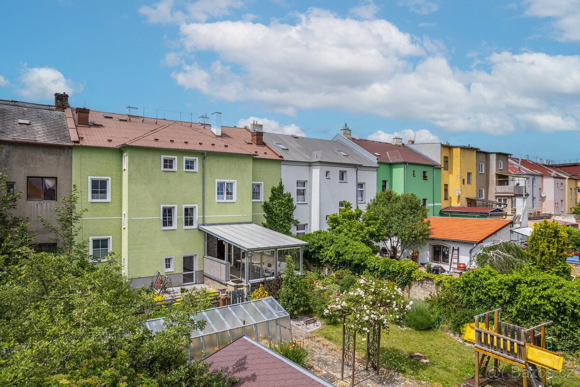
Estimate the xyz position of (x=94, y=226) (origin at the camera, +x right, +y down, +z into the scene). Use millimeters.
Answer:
(-11464, 1913, 21828)

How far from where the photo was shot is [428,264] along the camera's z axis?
24.8 m

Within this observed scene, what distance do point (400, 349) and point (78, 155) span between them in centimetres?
1978

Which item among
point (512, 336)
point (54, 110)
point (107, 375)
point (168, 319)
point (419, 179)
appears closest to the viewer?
point (107, 375)

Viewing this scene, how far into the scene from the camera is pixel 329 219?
90.3 ft

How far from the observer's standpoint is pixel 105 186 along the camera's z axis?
22.4 meters

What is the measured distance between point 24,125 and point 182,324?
19.7m

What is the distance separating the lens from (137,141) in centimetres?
2170

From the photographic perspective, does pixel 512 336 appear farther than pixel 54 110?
No

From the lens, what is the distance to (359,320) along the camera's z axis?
12.8 metres

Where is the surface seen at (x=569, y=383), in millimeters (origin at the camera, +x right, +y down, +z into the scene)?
(9531, 6477, 12711)

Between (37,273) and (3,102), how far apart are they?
19.1m

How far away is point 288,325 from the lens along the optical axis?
591 inches

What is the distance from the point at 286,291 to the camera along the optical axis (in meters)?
18.6

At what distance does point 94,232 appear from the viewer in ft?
71.6

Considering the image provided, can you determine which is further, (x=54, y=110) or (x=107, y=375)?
(x=54, y=110)

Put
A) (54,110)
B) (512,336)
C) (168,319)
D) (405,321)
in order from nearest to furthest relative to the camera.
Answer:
(168,319) < (512,336) < (405,321) < (54,110)

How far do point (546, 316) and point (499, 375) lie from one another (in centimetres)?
382

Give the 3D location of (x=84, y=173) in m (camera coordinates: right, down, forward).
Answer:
(-11.93, -1.14, 21.59)

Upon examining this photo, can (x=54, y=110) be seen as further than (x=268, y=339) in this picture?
Yes

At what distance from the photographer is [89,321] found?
256 inches

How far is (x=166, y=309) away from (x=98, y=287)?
164cm

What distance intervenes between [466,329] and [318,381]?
8.86 meters
